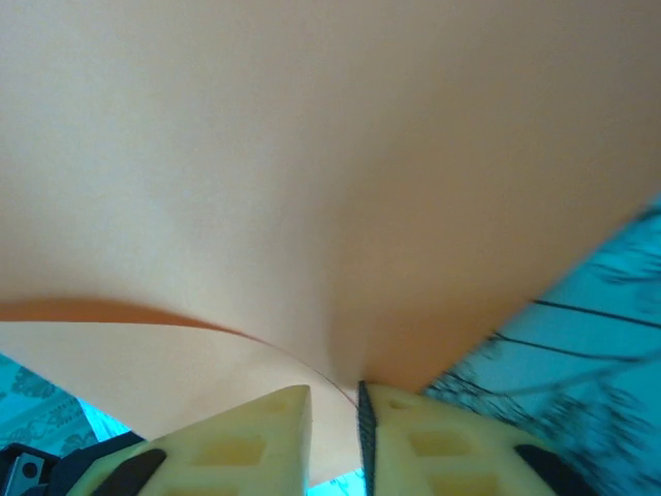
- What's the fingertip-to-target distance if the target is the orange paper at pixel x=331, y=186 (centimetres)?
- About 5.2 cm.
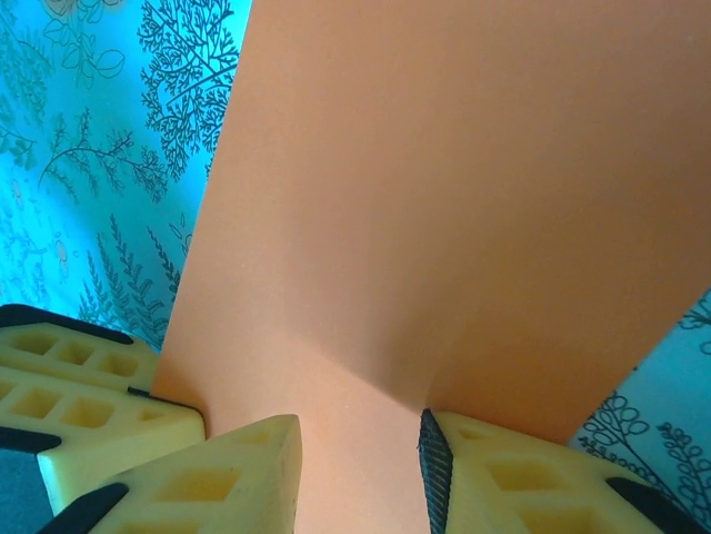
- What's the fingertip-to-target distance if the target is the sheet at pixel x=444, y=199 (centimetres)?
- About 5.2 cm.
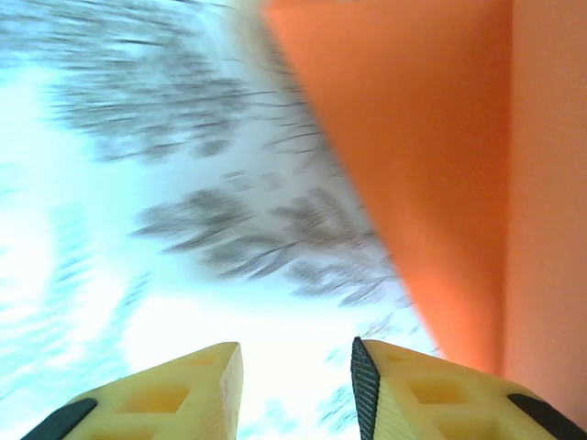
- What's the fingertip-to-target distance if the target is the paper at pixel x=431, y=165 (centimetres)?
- About 7.0 cm.
